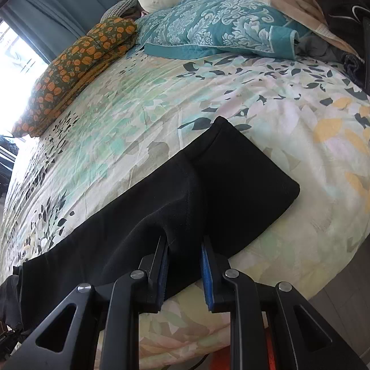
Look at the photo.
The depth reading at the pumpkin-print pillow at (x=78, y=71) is 67 cm.
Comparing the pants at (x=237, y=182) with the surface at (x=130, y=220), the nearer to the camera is the pants at (x=237, y=182).
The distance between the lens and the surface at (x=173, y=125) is 26 cm.
